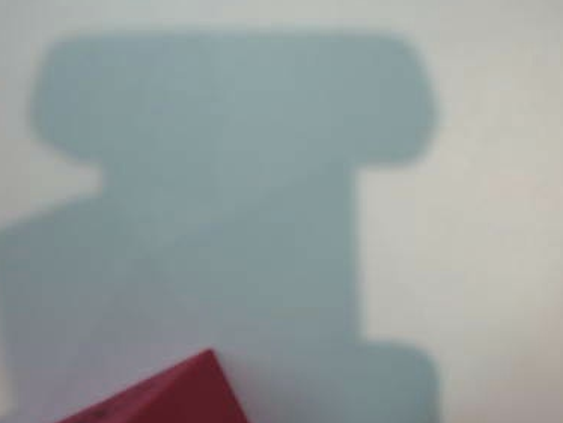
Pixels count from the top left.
Find the real distance, not the image one, between the spot at pixel column 417, row 79 and the spot at pixel column 461, row 68. Use centimeters. A rough figure will do. Spell it out.
Answer: One centimetre.
Which is further off, the spot at pixel column 562, row 110 or the spot at pixel column 197, row 267?
Answer: The spot at pixel column 197, row 267.
Does the gap between the lens and the spot at pixel column 294, row 0 exceed 6 centimetres?
Answer: Yes.
What's the depth of the spot at pixel column 533, row 226 in this frame, in centimeters? A rough figure will do. Spell it out.
Answer: Thirteen centimetres.
depth of the spot at pixel column 455, row 0
Use centimeters. A rough figure will do. Spell it out.
Answer: Thirteen centimetres.
Any idea how far the spot at pixel column 197, row 267 is from the spot at pixel column 455, row 0, in centimeters? A rough figure will do. Spell it out.
Answer: Eight centimetres.
